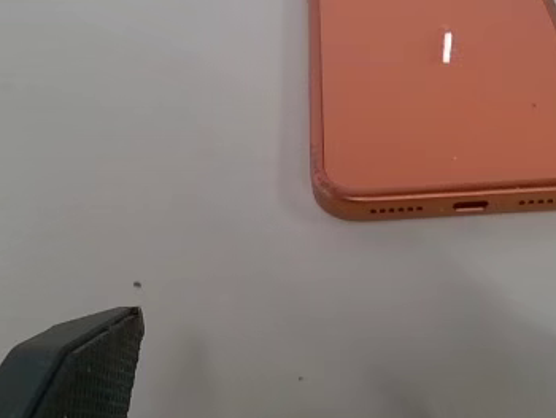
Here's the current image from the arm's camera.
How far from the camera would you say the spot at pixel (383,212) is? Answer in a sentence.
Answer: The range from the camera to the spot at pixel (383,212) is 15.0 centimeters.
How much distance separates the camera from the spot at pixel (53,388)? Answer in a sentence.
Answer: From the viewpoint of this photo, the spot at pixel (53,388) is 6.8 centimeters away.
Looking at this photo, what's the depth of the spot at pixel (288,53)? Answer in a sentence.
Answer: The depth of the spot at pixel (288,53) is 20.8 centimeters.
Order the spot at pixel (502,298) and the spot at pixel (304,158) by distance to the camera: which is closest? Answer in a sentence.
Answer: Between the spot at pixel (502,298) and the spot at pixel (304,158), the one closer to the camera is the spot at pixel (502,298).
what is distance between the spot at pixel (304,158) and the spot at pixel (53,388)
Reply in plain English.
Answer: Straight-line distance, the spot at pixel (304,158) to the spot at pixel (53,388): 11.6 centimeters.
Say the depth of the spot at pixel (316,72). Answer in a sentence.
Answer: Relative to the camera, the spot at pixel (316,72) sits at a depth of 17.9 centimeters.
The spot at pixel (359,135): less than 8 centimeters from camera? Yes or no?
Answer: No
